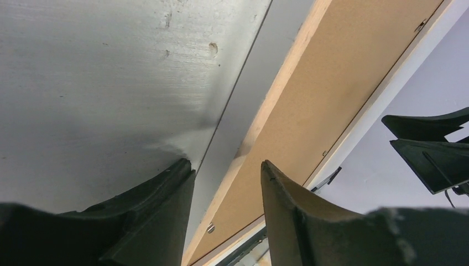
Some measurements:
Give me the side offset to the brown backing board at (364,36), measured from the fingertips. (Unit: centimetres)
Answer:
right 12.0 cm
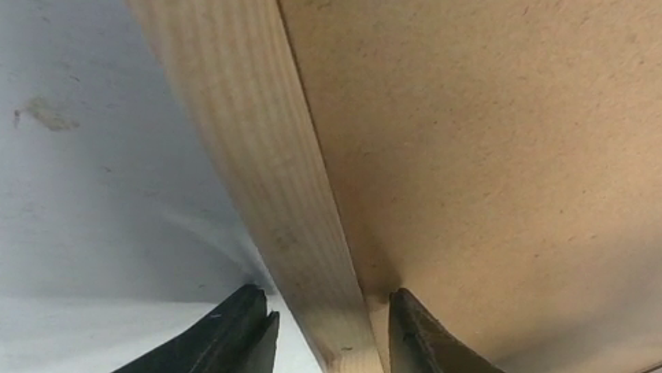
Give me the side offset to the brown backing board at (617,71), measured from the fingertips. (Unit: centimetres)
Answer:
right 6.3 cm
